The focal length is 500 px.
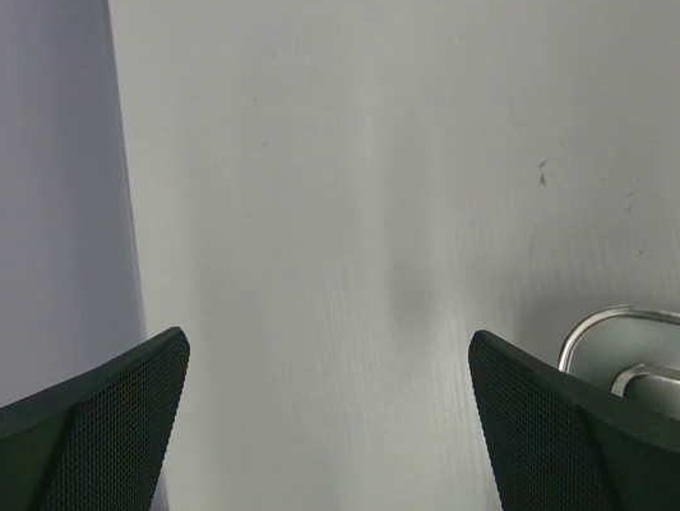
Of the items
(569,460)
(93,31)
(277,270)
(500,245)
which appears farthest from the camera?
(93,31)

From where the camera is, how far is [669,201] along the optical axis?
0.816 feet

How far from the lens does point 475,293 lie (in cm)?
28.3

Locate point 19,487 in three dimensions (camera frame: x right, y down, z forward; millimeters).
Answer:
(-46, 33, 68)

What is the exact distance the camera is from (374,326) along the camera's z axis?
0.305 m

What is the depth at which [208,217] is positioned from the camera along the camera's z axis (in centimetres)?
34.9

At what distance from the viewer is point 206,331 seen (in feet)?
1.152

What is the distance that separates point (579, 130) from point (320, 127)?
149mm

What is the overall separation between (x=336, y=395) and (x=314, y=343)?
0.036 meters

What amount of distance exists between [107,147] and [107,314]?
137 mm

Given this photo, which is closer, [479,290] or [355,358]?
[479,290]

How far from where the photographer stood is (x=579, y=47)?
26.3 cm

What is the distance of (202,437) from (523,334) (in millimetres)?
234

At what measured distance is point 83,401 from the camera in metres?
0.089

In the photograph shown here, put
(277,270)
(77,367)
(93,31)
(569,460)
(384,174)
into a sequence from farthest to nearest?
1. (93,31)
2. (77,367)
3. (277,270)
4. (384,174)
5. (569,460)

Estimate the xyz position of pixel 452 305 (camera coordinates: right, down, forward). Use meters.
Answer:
(0.065, 0.029, 0.288)

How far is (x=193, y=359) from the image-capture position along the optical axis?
35.5 centimetres

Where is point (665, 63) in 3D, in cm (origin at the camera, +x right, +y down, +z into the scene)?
(16.1, -9.5, 24.9)

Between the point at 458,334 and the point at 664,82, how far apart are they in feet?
0.539

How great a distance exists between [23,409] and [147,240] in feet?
0.986

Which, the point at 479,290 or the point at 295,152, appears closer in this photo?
the point at 479,290

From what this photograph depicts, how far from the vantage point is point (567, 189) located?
0.871 ft
